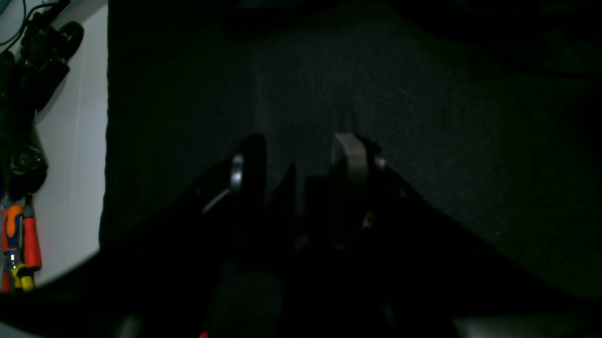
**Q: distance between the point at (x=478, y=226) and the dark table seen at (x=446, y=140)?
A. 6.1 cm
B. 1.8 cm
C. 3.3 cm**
A.

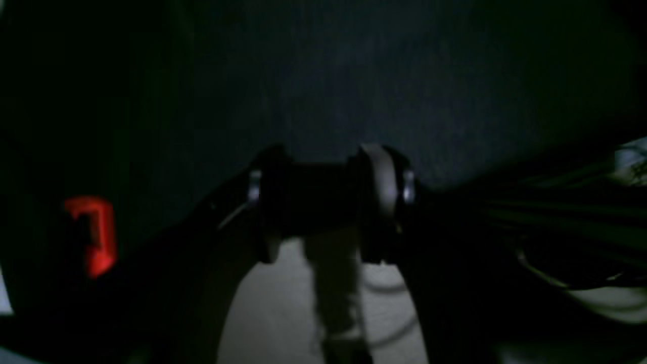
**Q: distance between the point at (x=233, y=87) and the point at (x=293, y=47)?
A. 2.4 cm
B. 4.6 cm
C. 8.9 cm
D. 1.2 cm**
B.

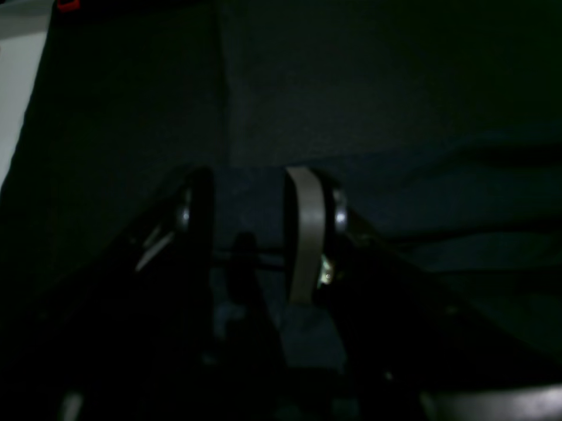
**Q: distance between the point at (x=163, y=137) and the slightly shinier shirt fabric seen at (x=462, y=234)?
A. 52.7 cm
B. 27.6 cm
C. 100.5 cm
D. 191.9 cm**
B.

